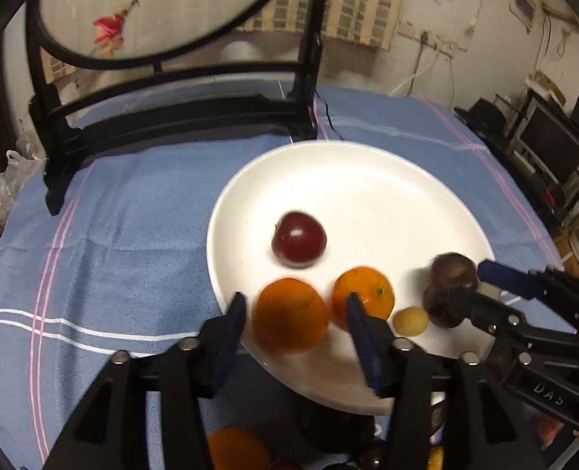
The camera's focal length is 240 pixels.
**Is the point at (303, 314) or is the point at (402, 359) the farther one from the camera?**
the point at (303, 314)

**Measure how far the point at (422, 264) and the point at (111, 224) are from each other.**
29.4 cm

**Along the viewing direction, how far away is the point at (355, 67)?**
78.8 cm

